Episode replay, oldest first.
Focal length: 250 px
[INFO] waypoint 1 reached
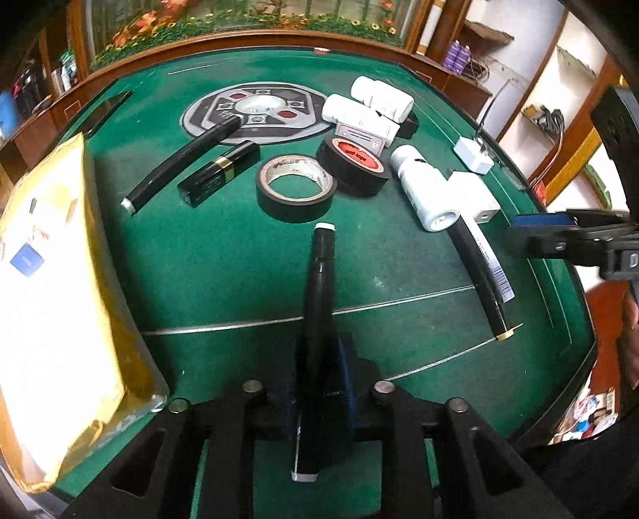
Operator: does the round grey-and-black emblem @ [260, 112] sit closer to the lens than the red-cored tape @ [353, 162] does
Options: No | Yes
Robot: No
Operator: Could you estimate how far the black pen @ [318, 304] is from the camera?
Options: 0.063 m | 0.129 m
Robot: 0.129 m
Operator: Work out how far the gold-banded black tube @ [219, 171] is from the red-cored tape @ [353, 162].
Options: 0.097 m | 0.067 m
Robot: 0.097 m
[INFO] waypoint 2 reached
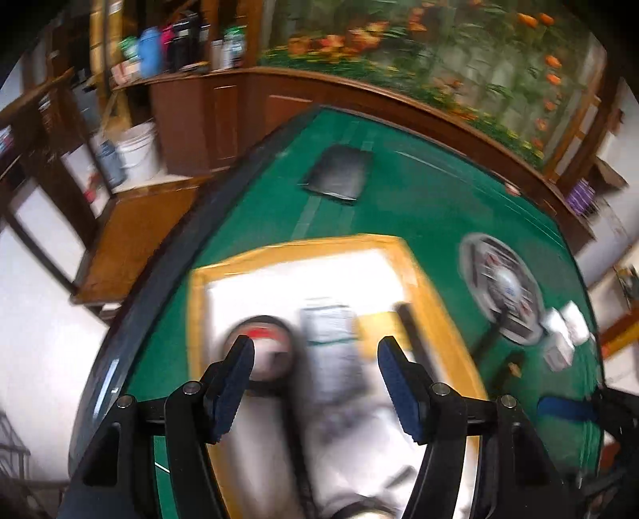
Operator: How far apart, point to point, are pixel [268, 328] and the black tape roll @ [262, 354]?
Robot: 0.020 m.
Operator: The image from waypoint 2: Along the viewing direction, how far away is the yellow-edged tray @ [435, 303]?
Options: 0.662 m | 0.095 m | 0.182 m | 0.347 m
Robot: 0.182 m
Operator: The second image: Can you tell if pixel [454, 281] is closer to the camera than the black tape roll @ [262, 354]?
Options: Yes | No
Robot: No
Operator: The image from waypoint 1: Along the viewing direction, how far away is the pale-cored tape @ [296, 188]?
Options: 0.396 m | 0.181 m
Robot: 0.181 m
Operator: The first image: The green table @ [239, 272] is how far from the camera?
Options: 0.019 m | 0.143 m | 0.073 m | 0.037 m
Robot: 0.143 m
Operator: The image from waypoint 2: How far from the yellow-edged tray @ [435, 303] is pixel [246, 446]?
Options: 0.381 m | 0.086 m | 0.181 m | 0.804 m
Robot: 0.181 m
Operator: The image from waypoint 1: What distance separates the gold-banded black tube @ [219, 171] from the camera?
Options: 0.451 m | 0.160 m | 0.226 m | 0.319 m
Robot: 0.160 m
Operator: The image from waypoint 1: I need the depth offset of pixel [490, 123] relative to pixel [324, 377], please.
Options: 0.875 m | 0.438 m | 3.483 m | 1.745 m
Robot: 0.875 m
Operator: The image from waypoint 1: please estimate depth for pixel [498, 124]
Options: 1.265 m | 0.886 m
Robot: 0.886 m
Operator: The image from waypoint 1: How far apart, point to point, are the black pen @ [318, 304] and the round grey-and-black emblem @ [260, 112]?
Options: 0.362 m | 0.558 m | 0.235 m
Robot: 0.235 m
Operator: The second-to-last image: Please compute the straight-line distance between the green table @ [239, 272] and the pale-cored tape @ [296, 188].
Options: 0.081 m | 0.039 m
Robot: 0.081 m
